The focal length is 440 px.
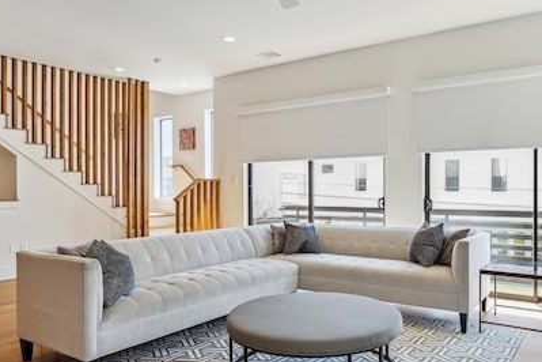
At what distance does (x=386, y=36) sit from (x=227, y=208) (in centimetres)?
348

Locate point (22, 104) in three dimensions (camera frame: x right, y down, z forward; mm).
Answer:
(-3331, -1023, 6397)

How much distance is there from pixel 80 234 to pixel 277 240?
140 inches

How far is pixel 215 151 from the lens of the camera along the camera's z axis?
23.4 ft

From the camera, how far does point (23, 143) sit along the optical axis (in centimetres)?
630

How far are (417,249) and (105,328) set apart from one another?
2623mm

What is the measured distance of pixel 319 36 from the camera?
506cm

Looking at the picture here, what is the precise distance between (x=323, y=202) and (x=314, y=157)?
66cm

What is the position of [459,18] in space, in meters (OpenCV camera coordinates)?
(1.93, -1.65, 4.40)

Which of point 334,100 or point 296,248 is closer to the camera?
point 296,248

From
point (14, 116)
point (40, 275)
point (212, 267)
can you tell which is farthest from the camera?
point (14, 116)

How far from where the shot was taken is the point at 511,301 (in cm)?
435

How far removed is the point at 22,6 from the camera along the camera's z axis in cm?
445

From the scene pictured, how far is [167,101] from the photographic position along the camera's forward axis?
9.26m

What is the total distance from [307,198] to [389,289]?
2625 mm

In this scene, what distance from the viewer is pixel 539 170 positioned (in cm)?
427

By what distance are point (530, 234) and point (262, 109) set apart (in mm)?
3830

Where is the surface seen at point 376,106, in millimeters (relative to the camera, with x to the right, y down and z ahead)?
(1294, -889, 5263)

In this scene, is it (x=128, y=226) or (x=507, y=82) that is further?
(x=128, y=226)

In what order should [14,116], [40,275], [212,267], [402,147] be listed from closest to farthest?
[40,275] < [212,267] < [402,147] < [14,116]

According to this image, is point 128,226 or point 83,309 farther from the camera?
point 128,226

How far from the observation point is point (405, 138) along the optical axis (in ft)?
16.6

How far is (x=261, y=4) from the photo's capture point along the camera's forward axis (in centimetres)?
424
